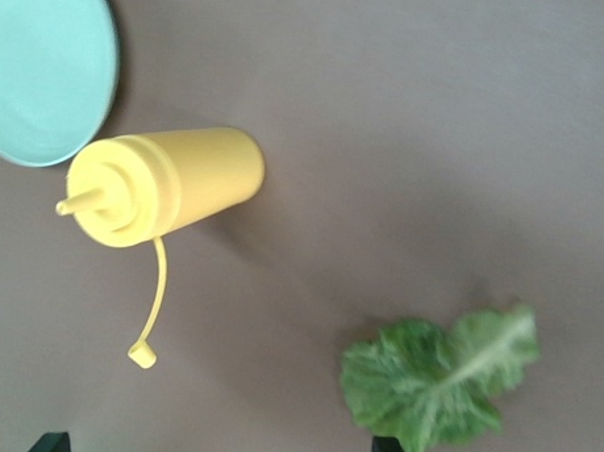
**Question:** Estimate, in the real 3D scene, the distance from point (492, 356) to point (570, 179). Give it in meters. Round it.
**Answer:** 0.13 meters

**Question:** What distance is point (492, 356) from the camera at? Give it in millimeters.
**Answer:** 375 millimeters

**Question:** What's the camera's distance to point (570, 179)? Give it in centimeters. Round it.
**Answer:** 36 centimeters

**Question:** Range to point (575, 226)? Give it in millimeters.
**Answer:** 364 millimeters

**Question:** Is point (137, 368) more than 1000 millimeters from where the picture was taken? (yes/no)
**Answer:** no

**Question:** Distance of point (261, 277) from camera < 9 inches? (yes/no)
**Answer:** no

